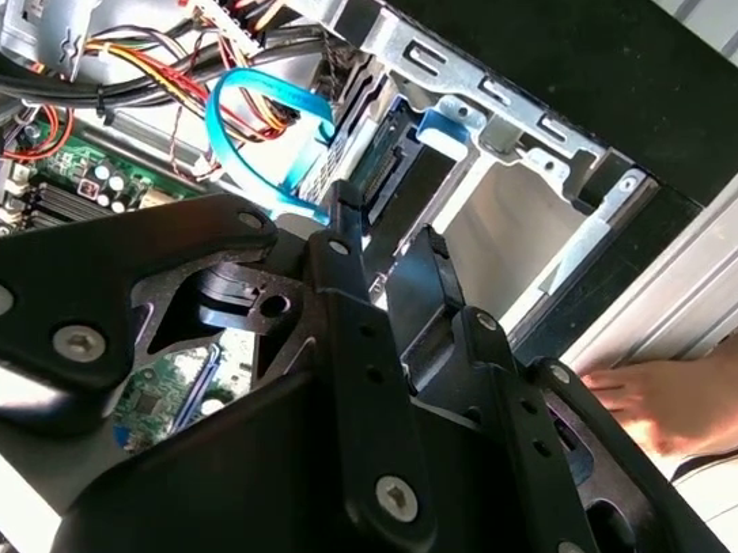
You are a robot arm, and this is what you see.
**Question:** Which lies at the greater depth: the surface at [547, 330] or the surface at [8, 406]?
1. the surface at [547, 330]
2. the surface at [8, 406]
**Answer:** 1

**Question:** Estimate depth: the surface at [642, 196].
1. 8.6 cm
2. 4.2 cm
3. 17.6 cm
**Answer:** 3

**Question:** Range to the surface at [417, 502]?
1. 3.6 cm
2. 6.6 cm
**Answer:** 2

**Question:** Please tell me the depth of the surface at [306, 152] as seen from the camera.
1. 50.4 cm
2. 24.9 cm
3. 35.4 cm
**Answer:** 2

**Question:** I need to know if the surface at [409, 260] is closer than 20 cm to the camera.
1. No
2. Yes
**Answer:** 2

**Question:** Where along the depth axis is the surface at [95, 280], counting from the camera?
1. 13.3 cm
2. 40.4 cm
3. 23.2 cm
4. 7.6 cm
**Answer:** 4

